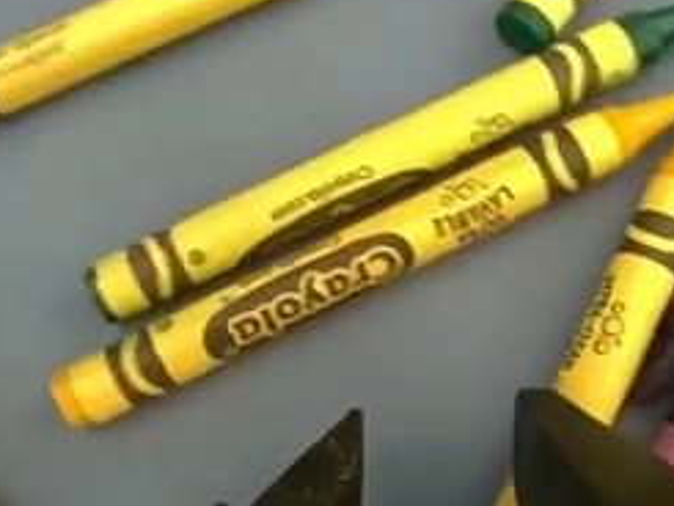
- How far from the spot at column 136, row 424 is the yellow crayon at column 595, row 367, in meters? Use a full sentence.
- A straight line from the yellow crayon at column 595, row 367 to the spot at column 136, row 424 would be 0.059 m long.
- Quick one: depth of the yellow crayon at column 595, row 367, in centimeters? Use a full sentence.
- From the lens, the yellow crayon at column 595, row 367 is about 11.0 cm away.
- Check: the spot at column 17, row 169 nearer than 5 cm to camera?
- no
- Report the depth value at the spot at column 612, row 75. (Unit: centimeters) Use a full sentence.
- Relative to the camera, the spot at column 612, row 75 sits at a depth of 11.9 cm.
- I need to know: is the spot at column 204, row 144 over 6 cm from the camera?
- yes
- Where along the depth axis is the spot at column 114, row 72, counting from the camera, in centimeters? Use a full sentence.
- From the lens, the spot at column 114, row 72 is about 12.5 cm away.
